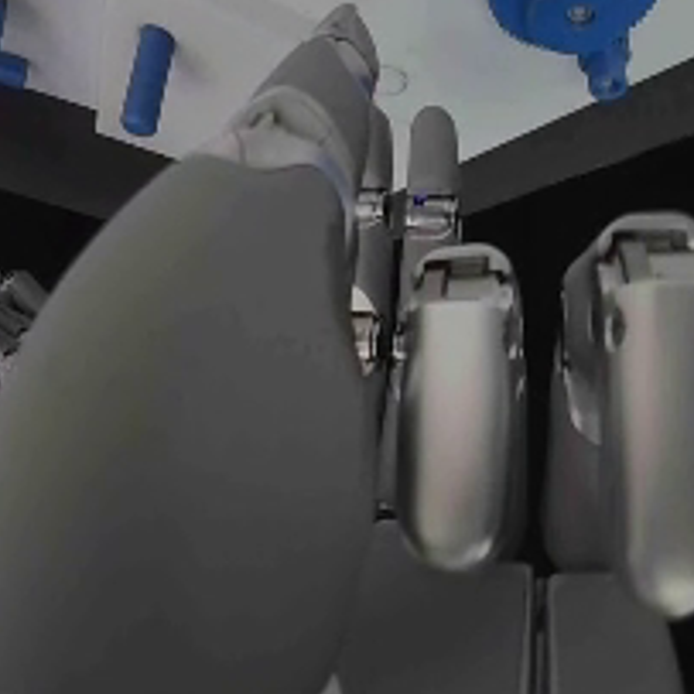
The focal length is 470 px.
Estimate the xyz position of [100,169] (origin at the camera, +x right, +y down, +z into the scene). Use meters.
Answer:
(-0.218, -0.122, 0.356)

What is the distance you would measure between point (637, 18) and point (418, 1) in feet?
0.265

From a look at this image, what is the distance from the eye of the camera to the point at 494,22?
15.6cm

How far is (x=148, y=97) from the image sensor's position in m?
0.156

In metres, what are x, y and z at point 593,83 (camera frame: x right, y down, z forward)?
(0.097, -0.076, 0.152)

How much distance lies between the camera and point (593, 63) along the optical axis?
0.480 ft

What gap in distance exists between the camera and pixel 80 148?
320 millimetres

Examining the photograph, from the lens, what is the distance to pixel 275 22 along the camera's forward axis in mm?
160

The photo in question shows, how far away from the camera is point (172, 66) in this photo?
0.603ft

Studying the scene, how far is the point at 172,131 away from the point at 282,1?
0.115 metres

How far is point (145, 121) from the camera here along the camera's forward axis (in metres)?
0.157

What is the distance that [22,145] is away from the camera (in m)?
0.319

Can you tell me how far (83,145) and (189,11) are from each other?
22.2cm

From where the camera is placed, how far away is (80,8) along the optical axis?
161mm

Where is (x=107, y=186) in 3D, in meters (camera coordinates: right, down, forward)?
(-0.231, -0.120, 0.393)
